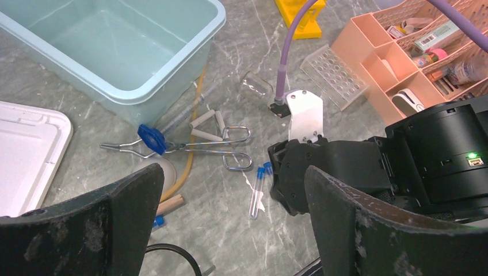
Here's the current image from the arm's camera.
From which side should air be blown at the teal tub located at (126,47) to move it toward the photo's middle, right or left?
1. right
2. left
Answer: 2
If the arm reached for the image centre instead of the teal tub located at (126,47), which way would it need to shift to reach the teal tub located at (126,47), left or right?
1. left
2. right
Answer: 1
